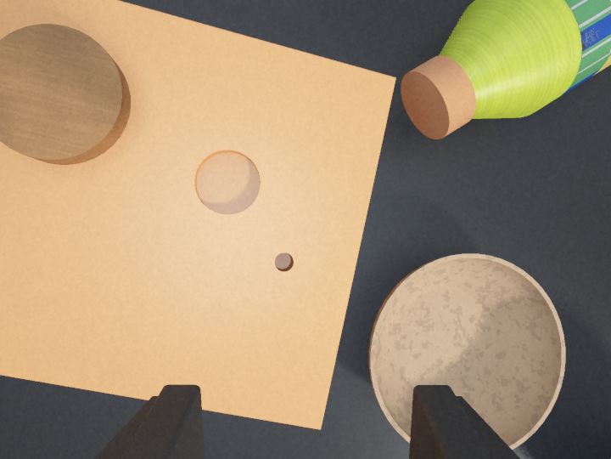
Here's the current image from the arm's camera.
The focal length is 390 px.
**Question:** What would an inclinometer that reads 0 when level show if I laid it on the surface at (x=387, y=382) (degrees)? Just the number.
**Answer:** 48

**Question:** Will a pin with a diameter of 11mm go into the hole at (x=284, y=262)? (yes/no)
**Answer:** No

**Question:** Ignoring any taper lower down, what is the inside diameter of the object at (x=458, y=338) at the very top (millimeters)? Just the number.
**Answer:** 82

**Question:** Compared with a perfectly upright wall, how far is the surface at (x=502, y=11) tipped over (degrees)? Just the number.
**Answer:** 47

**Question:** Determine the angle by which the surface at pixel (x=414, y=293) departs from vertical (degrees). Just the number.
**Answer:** 52

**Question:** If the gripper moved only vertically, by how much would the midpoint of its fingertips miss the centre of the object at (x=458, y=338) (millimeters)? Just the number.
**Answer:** 79

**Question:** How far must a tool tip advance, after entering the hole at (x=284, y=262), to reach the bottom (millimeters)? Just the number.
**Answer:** 13

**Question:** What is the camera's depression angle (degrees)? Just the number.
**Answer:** 83

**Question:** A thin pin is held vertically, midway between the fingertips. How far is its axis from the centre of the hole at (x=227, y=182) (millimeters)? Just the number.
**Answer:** 60

